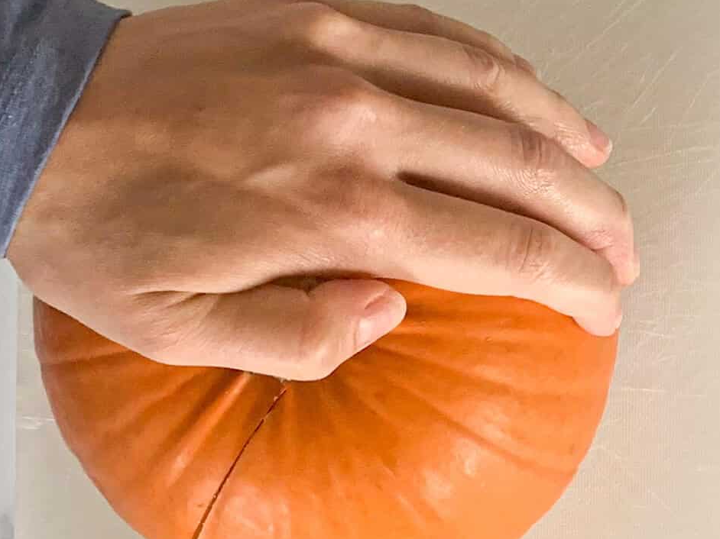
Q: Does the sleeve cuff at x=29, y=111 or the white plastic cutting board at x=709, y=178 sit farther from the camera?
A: Between the sleeve cuff at x=29, y=111 and the white plastic cutting board at x=709, y=178, the one lying at greater depth is the white plastic cutting board.
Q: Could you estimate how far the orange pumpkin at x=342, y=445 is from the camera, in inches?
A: From the viewpoint of this photo, the orange pumpkin at x=342, y=445 is 22.8 inches away.
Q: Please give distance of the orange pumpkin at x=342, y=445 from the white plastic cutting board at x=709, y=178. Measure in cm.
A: In the real scene, the orange pumpkin at x=342, y=445 and the white plastic cutting board at x=709, y=178 are separated by 17.4 centimetres, point to point.
